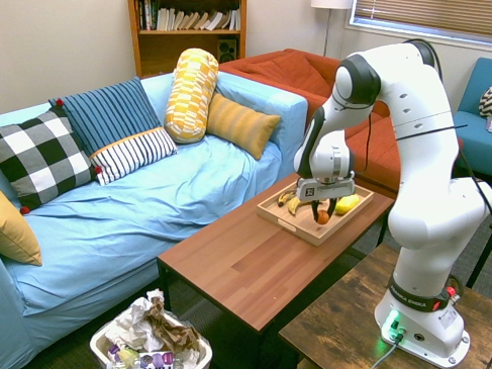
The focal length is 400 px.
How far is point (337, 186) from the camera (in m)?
1.373
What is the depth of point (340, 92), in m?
1.015
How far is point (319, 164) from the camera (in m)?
1.186
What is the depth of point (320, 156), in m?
1.191
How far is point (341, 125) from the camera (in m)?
1.058
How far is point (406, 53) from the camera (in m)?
0.830
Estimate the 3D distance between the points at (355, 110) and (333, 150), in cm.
20.8
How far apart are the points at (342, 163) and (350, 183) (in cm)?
19.7
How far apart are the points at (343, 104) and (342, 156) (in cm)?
21.3
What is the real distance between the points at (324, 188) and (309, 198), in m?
0.061
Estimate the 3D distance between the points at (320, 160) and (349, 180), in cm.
21.8
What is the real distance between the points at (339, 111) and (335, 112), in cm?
1.2
